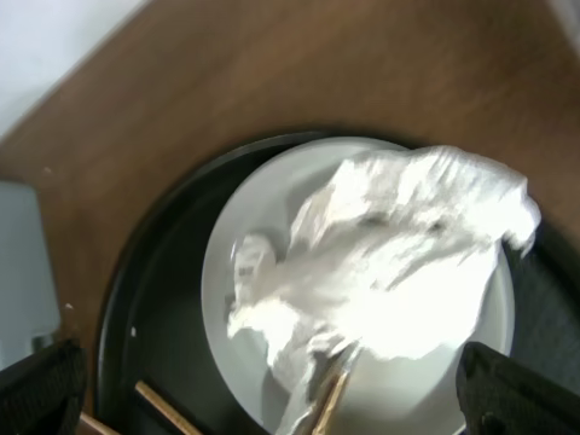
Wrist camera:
Is the round black tray near 575,344 found to the left or right of the plate near 400,400 in this wrist-cam image?
Right

If the camera-carrying gripper advances 150 mm, do the fingertips stop short of the point even with the plate near 400,400? Write 1 for yes and 0 for no.
0

